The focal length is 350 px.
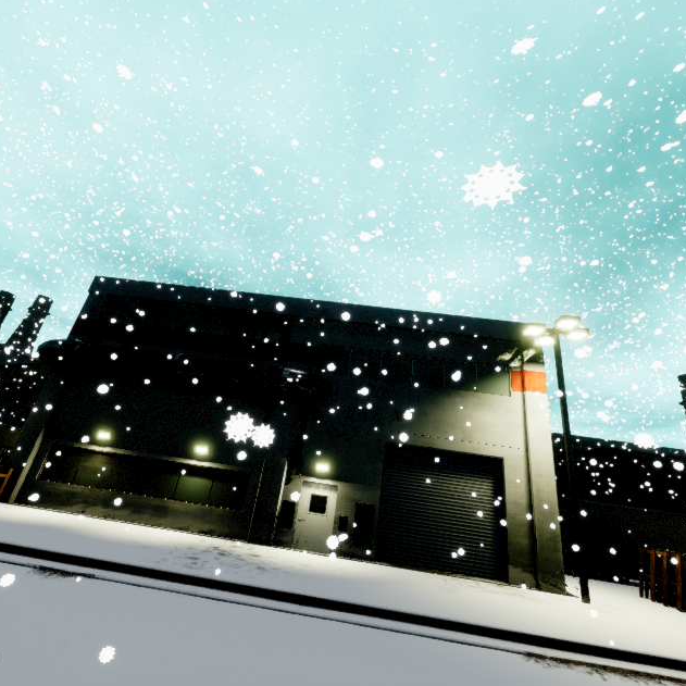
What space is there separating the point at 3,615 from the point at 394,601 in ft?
23.7

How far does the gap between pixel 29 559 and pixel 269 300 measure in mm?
12584

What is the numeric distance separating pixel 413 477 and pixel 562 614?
6.38 meters

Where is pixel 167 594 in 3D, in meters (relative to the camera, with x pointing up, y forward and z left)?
(-5.23, 7.21, 3.63)

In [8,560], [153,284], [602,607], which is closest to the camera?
[8,560]

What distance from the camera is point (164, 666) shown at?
4.55m

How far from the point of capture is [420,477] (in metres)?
14.8

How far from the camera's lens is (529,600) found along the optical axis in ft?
33.9

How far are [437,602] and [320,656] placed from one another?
14.2 ft

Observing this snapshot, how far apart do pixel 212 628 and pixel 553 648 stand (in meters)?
6.84

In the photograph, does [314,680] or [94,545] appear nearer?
[314,680]

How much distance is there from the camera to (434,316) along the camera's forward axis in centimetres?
1718

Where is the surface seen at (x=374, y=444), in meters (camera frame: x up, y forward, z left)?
(-4.41, 15.06, -1.37)

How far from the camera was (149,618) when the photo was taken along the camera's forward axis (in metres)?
5.95

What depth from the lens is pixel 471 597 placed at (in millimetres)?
9638

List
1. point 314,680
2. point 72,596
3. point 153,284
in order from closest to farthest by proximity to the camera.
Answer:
point 314,680
point 72,596
point 153,284

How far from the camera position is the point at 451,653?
6.34 metres

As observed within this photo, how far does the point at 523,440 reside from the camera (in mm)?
14996

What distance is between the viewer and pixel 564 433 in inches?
525

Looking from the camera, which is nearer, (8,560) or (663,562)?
(8,560)

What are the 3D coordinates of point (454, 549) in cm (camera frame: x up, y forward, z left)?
(-816, 1368, -442)

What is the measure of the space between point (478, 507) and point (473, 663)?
8.92m
